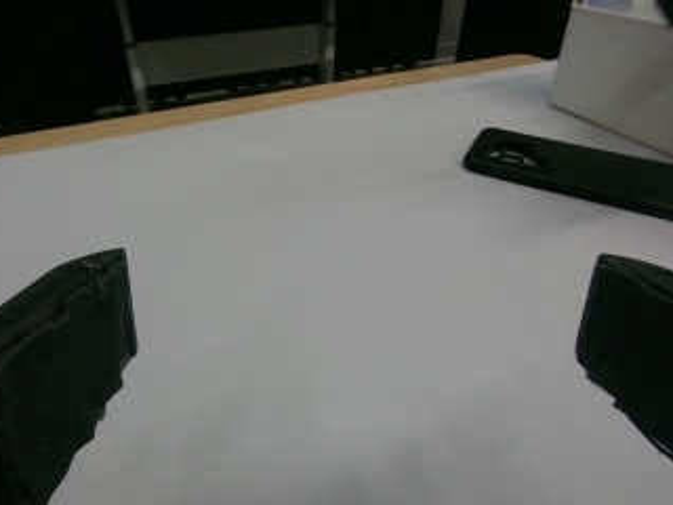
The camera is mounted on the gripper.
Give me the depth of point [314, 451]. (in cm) It's 17.4 cm away.
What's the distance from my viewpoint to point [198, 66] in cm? 165.2 cm.
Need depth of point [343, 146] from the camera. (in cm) Somewhere near 38.7 cm.
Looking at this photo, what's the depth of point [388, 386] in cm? It's 20.0 cm away.
